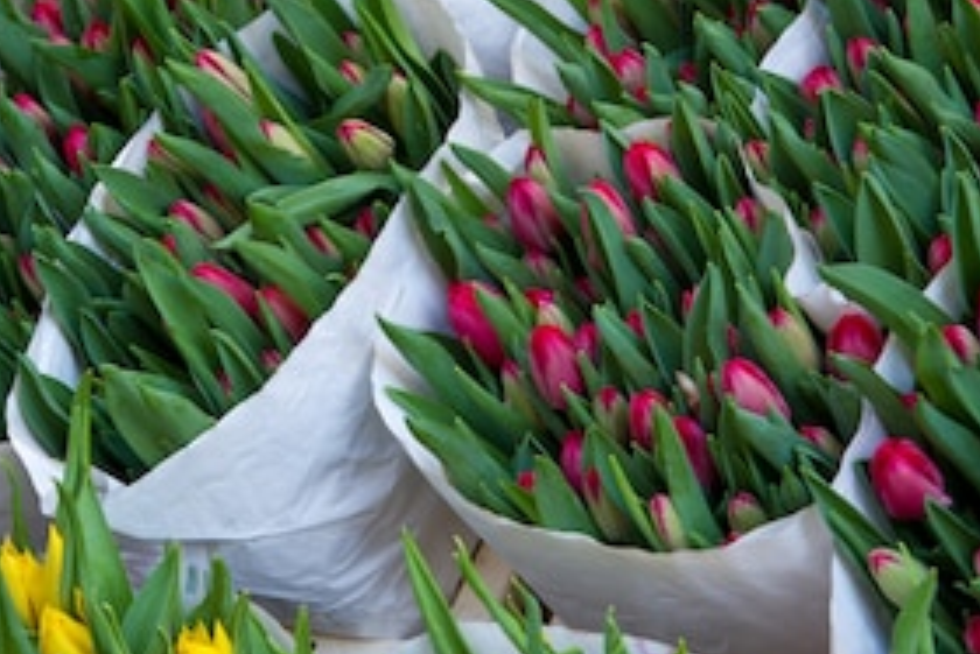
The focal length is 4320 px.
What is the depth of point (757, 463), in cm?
192.3
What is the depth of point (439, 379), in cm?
203.1
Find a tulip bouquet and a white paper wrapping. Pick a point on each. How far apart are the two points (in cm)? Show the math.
Tulip bouquet: pixel (250, 302), depth ≈ 210.4 cm
White paper wrapping: pixel (288, 459), depth ≈ 207.4 cm
Offset across the image ≈ 7.6 cm
Depth offset = 210.4 - 207.4 = 3.0 cm
Total distance = √(offset across the image² + depth offset²) = √(7.6² + 3.0²) = 8.2 cm
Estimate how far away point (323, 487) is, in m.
2.092
